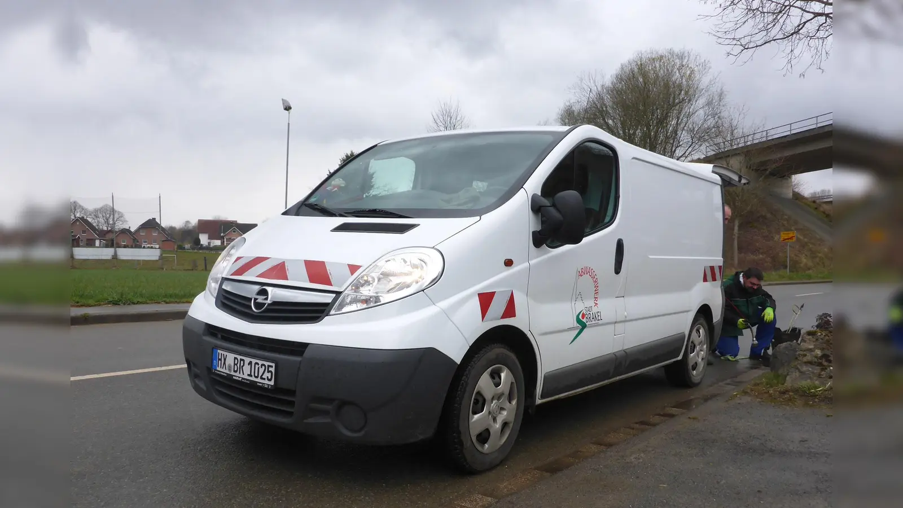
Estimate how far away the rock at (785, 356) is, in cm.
590.6
